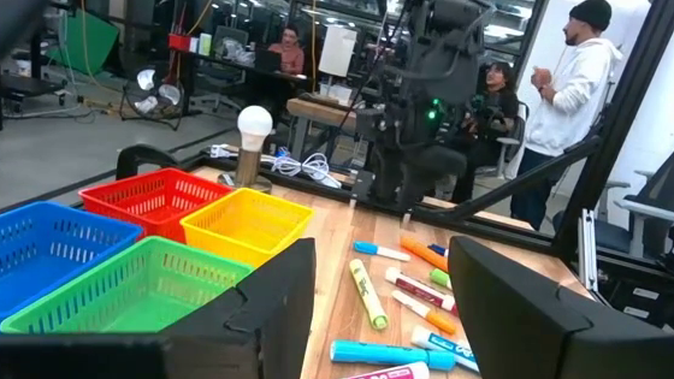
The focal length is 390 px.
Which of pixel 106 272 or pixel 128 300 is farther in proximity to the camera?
pixel 128 300

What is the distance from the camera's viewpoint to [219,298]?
0.07 metres

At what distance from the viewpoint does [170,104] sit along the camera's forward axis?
4.41 metres

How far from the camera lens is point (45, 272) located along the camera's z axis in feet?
1.26

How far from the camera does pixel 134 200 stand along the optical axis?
1.700ft

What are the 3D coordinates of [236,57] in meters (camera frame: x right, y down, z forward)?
(-1.061, -1.404, 4.159)

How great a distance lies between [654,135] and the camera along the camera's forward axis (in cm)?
299.8

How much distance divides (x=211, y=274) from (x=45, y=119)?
13.940 feet

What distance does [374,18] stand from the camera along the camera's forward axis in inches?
170.38

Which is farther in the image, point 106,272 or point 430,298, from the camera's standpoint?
point 430,298

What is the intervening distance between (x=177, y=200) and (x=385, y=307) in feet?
1.10

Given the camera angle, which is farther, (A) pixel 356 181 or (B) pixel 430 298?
(A) pixel 356 181

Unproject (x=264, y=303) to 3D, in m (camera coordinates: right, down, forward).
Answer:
(-0.012, 0.020, 0.067)

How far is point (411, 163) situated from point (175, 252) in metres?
0.29

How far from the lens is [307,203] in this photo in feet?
2.36

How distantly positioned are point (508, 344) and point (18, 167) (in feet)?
10.89

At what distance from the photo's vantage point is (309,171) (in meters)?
0.82
